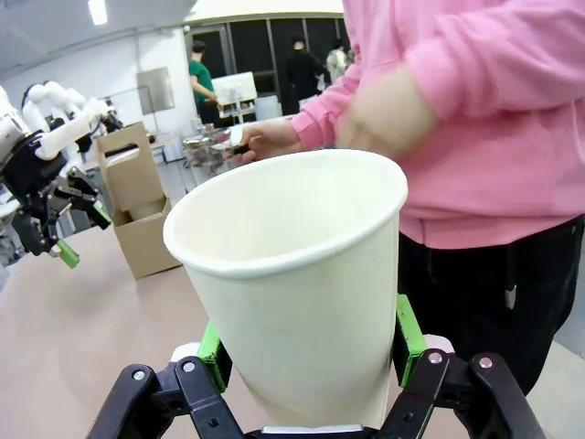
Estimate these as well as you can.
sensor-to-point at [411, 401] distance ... 7.9 cm
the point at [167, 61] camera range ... 526.5 cm
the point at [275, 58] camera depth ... 576.5 cm
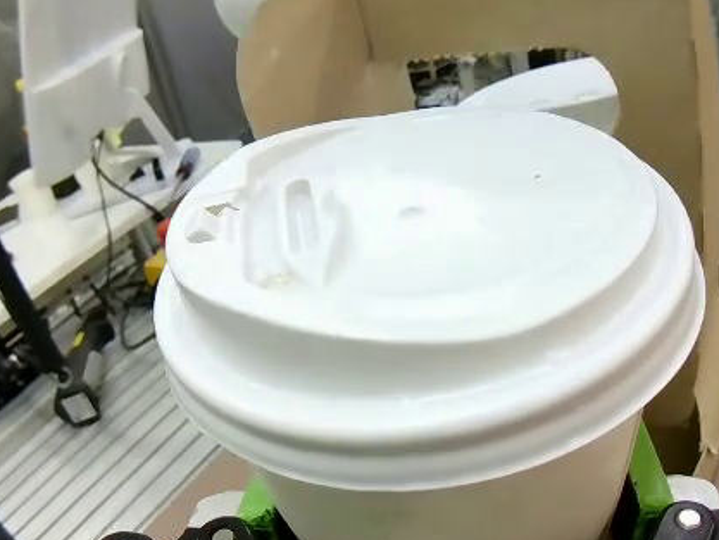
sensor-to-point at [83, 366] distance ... 67.9 cm
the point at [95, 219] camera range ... 88.7 cm
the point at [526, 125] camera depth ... 10.3 cm
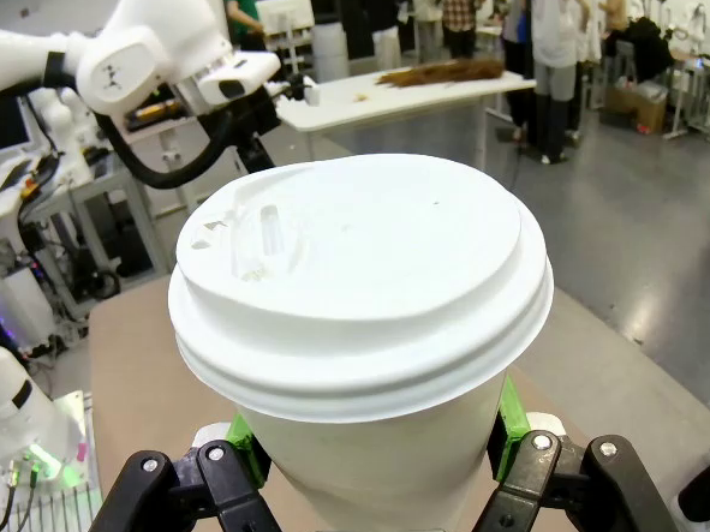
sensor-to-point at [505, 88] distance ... 175.9 cm
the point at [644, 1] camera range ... 332.1 cm
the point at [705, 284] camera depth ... 181.8 cm
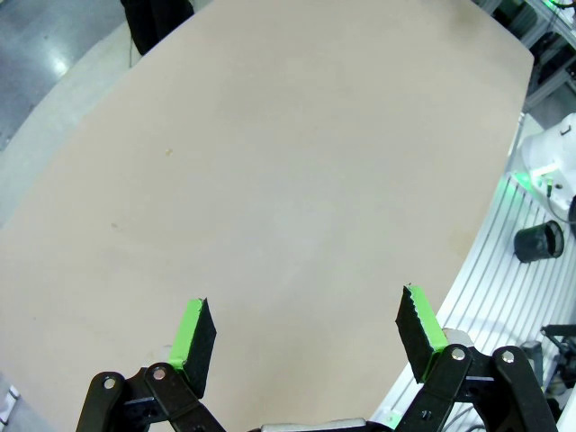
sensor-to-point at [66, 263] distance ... 38.9 cm
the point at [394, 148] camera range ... 47.4 cm
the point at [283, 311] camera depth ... 40.8 cm
